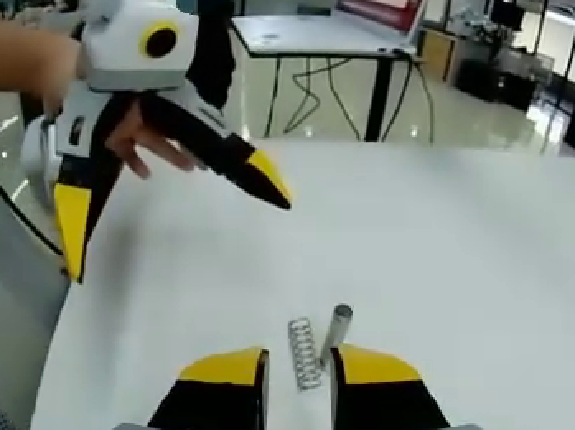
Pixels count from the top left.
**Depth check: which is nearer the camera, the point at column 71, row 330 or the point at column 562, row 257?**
The point at column 71, row 330.

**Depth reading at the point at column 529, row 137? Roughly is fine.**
Approximately 304 cm.

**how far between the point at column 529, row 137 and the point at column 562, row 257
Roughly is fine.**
Approximately 365 cm.

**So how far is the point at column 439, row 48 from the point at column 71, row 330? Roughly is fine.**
Approximately 469 cm.

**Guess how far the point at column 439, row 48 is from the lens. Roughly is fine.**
Approximately 380 cm.

